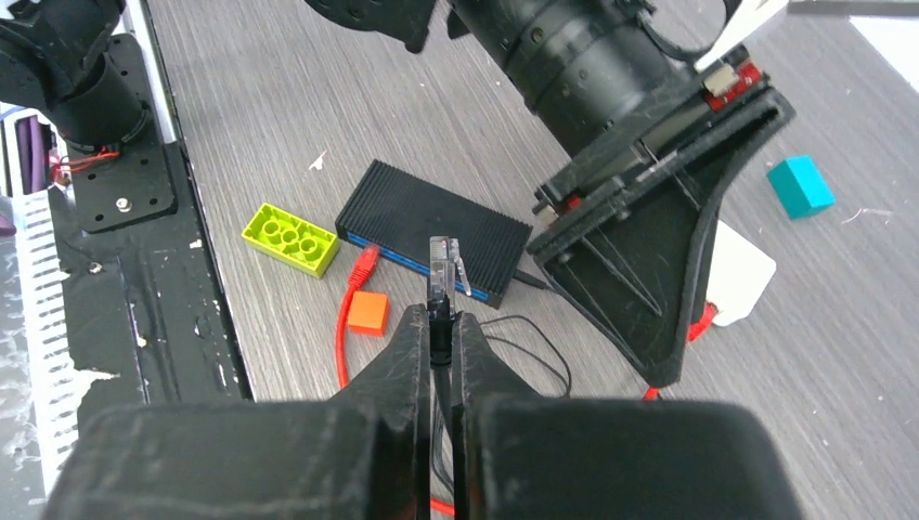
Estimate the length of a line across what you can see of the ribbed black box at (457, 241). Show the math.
Real size ≈ 13.7 cm
Edges: (352, 194), (515, 268)
Apparent size = √((515 − 352)² + (268 − 194)²) = 179 px
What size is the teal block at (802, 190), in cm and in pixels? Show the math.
Real size ≈ 5.3 cm
Edges: (784, 160), (816, 213)
Apparent size = √((816 − 784)² + (213 − 160)²) = 62 px
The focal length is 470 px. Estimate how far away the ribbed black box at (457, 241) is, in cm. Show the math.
Distance from the camera = focal length × real size ÷ apparent size = 470 × 13.7 ÷ 179 = 36.0 cm
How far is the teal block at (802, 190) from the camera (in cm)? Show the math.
Distance from the camera = focal length × real size ÷ apparent size = 470 × 5.3 ÷ 62 = 40.2 cm
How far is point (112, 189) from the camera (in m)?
0.37
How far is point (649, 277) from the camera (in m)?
0.19
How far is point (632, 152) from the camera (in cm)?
18.2
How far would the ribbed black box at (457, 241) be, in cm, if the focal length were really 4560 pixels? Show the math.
Distance from the camera = focal length × real size ÷ apparent size = 4560 × 13.7 ÷ 179 = 349.0 cm
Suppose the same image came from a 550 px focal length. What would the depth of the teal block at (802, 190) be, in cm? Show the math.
Distance from the camera = focal length × real size ÷ apparent size = 550 × 5.3 ÷ 62 = 47.0 cm
